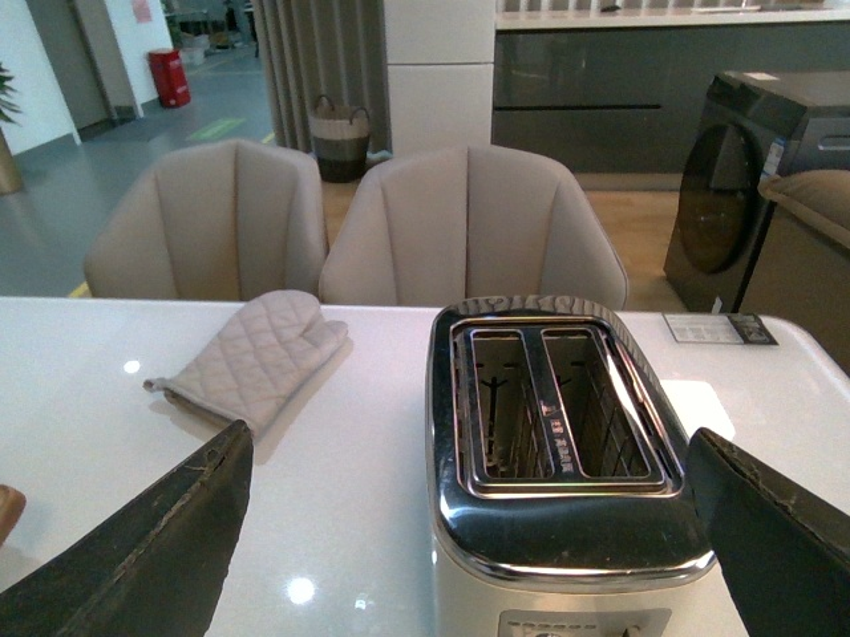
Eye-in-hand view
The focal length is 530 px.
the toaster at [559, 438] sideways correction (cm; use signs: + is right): 7.1
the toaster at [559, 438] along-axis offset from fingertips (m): 0.162
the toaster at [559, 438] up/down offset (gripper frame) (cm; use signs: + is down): 14.5
